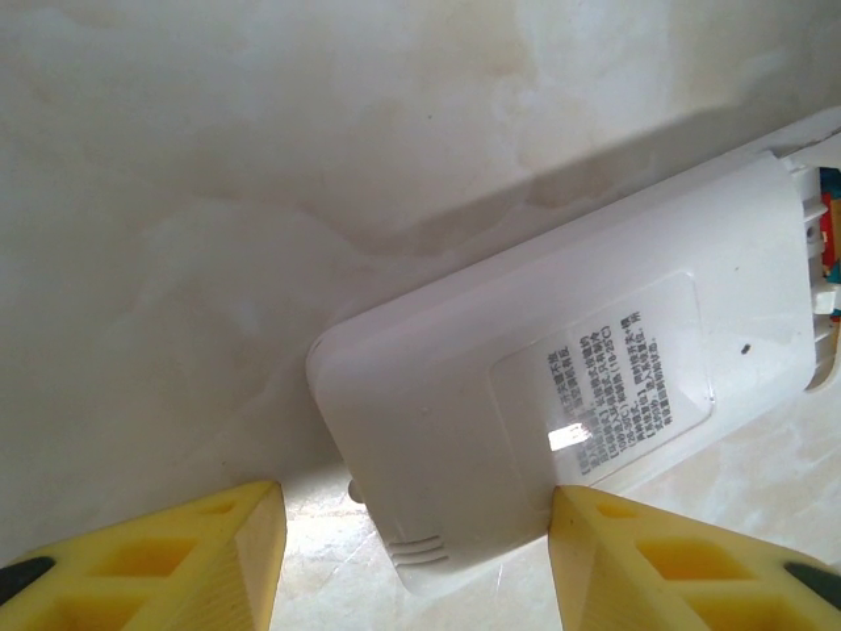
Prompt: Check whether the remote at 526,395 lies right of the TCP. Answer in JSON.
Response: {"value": true}

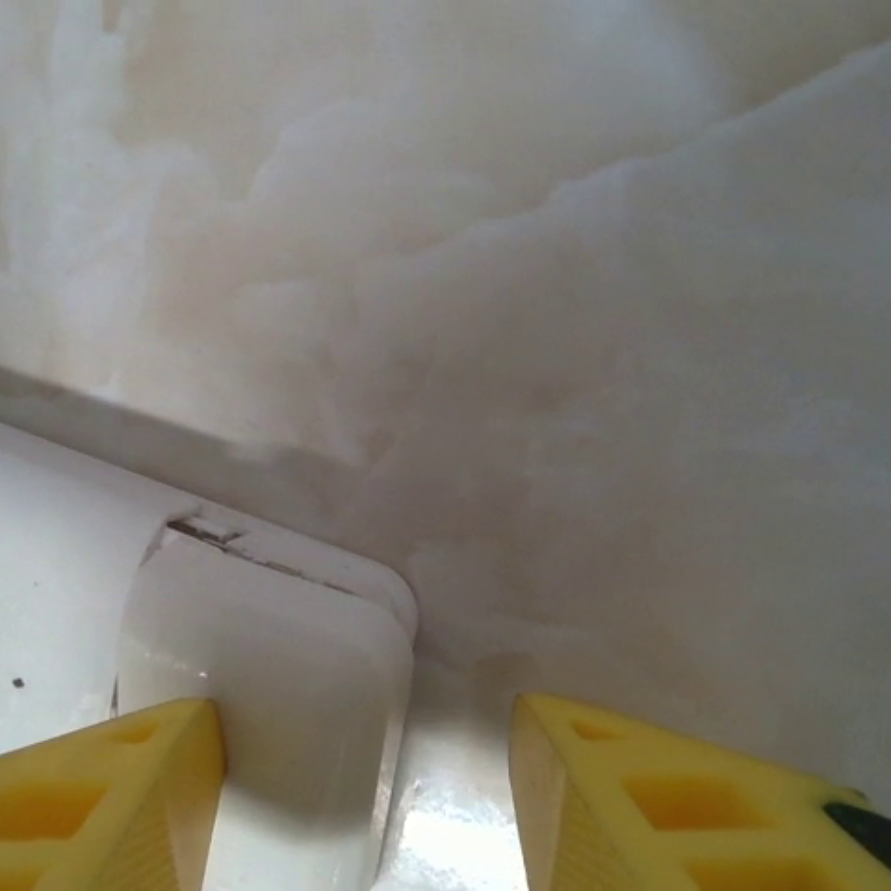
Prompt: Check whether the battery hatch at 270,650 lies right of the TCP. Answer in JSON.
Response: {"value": false}

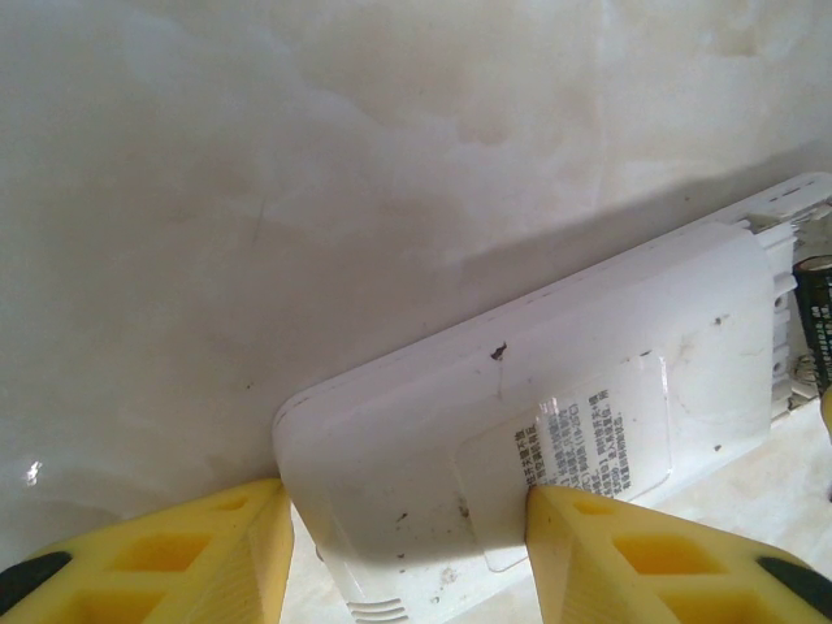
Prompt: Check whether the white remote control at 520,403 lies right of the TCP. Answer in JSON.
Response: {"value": true}

